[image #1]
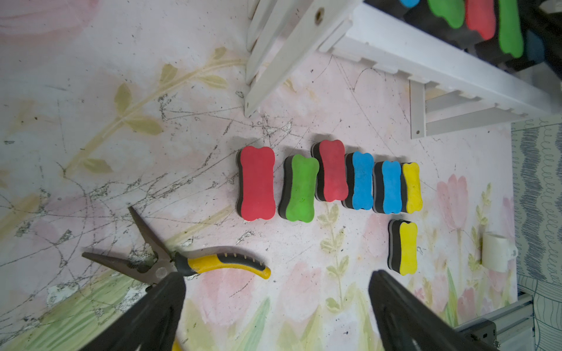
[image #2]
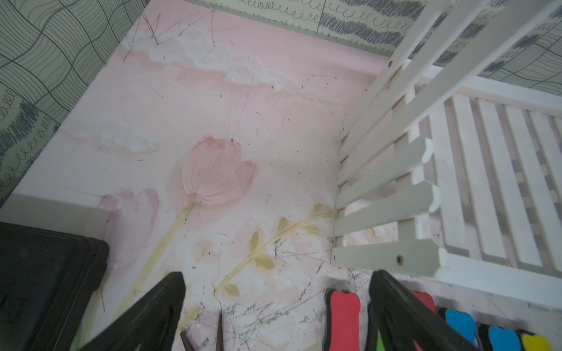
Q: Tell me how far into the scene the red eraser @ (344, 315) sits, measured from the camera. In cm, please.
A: About 23.1 centimeters.
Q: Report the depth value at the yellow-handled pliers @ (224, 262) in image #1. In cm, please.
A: About 19.2 centimeters.
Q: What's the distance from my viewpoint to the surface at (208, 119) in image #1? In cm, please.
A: About 20.6 centimeters.
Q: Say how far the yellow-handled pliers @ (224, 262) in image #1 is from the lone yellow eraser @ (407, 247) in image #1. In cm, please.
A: About 26.4 centimeters.
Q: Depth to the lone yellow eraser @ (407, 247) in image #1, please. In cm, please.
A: About 29.0 centimeters.
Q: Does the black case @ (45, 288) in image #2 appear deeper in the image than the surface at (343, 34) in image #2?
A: Nope.
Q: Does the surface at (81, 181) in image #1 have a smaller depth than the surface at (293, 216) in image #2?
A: Yep.
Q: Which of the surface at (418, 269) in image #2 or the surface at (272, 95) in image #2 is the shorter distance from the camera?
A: The surface at (418, 269) in image #2.
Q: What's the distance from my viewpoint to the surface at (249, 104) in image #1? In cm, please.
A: About 20.8 centimeters.
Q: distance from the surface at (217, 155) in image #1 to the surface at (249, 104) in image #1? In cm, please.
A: About 6.0 centimeters.
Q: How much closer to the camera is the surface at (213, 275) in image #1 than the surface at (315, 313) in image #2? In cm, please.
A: 4.6 centimeters.
